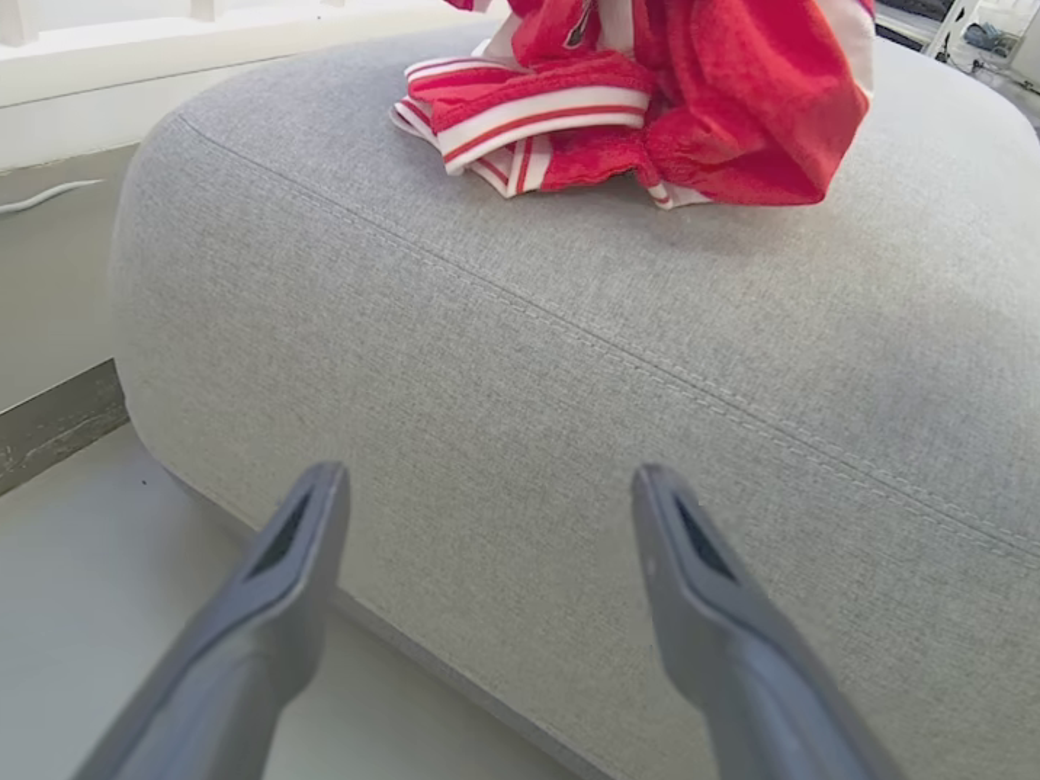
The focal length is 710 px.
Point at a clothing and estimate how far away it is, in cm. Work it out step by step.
Pixel: (700, 77)
Edges: (405, 77), (872, 77)
Size in the image = 872 - 405 = 467 px
Real size ≈ 19.9 cm
Depth = focal length * real size / size in the image = 710 * 19.9 / 467 = 30.3 cm
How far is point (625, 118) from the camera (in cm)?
30.2
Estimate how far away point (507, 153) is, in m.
0.312
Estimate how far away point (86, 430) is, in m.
0.582
